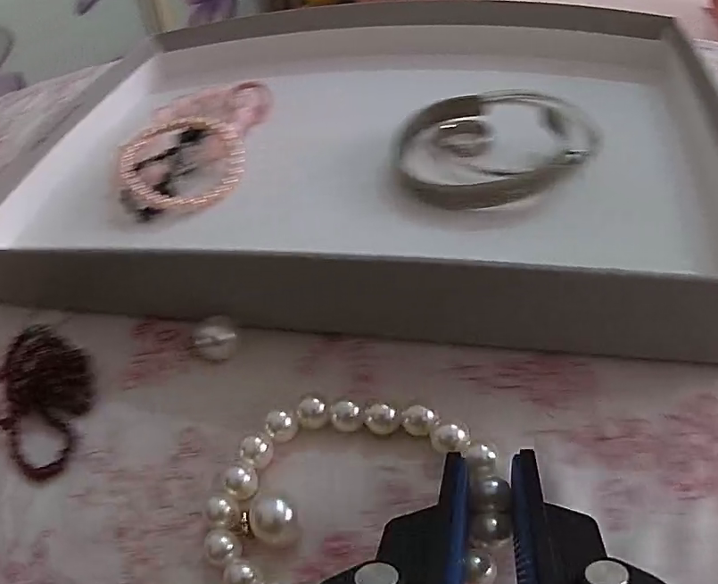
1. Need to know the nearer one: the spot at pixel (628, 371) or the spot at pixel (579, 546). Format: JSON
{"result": "spot at pixel (579, 546)"}
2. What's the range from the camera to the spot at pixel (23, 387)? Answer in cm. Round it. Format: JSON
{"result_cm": 17}
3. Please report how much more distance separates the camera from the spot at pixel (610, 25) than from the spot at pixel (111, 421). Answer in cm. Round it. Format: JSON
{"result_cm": 9}
